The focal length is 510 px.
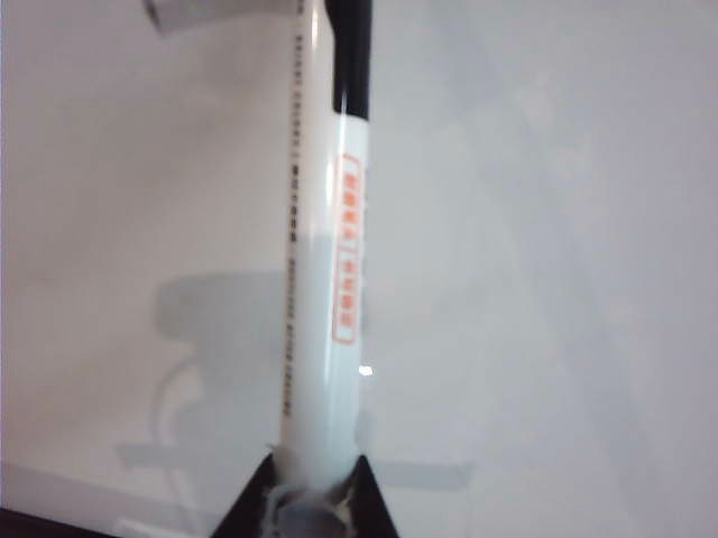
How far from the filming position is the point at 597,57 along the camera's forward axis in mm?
341

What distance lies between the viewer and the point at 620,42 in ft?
1.12

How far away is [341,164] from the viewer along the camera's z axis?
8.6 centimetres

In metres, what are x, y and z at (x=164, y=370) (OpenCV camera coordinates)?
(-0.133, 0.068, 0.339)

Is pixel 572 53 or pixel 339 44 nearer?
pixel 339 44

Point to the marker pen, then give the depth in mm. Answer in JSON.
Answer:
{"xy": [331, 281], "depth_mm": 87}

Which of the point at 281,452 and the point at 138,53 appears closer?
the point at 281,452

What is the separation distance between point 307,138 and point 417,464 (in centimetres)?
29.4

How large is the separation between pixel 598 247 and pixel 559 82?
11.2 cm

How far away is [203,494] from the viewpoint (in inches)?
13.67

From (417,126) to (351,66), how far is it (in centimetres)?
26.2

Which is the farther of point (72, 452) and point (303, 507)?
point (72, 452)

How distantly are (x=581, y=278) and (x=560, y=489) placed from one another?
0.14 metres

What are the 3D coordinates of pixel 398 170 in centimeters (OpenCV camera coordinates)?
(2.2, -6.4, 33.8)

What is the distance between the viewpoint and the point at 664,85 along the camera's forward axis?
0.34m

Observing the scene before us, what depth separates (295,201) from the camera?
0.285ft

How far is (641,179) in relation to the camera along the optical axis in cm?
34.2

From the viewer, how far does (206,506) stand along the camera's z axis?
35.1 cm
